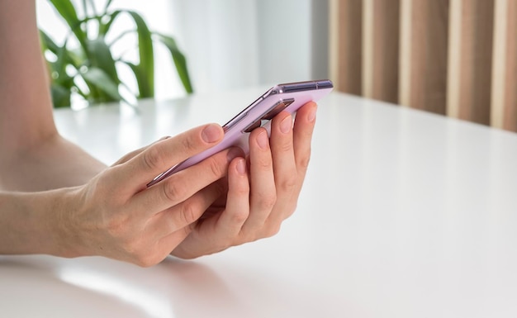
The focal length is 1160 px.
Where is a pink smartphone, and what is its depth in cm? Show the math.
Pixel: (258, 117)
Endpoints: (147, 185), (327, 79)
Span in pixels = √((327 − 147)² + (185 − 79)²) = 209 px
Physical span ≈ 15.0 cm
Distance from the camera = focal length × physical span ÷ span in pixels = 1160 × 15.0 ÷ 209 = 83.3 cm
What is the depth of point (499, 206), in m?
1.144
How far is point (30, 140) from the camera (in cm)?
111.1
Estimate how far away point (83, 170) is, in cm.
103.7
